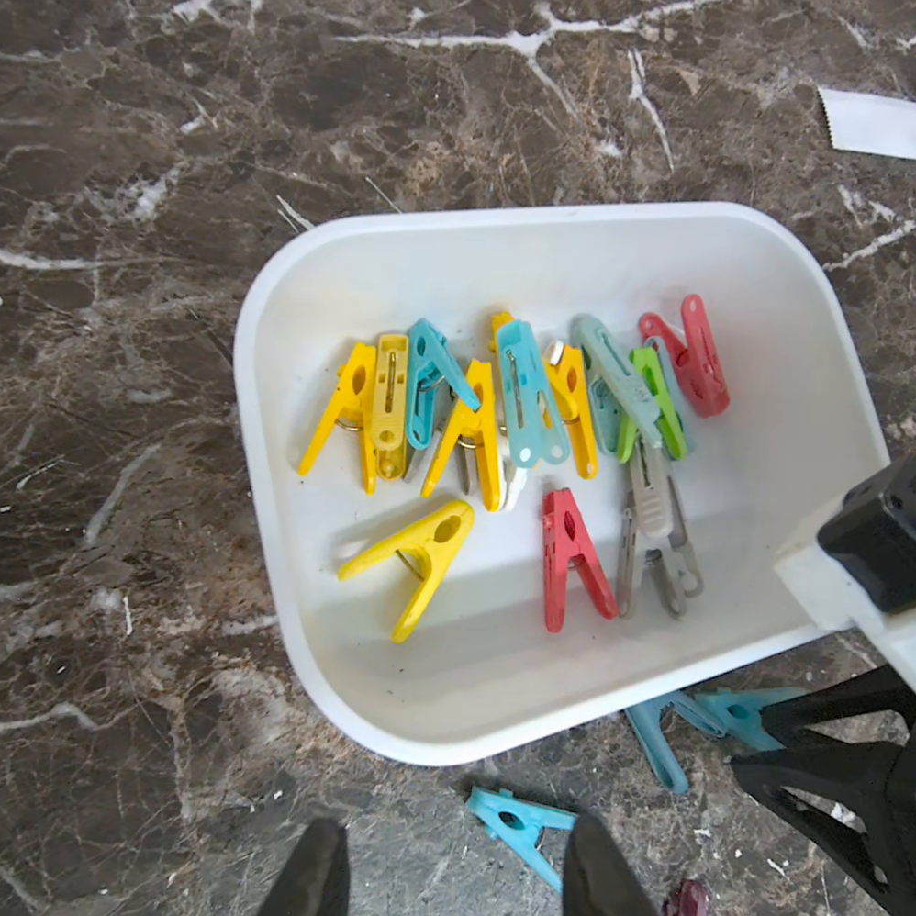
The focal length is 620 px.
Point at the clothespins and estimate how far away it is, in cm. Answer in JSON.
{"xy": [533, 403], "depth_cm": 23.8}
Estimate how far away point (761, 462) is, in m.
0.300
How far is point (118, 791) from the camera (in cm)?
20.6
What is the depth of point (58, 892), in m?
0.196
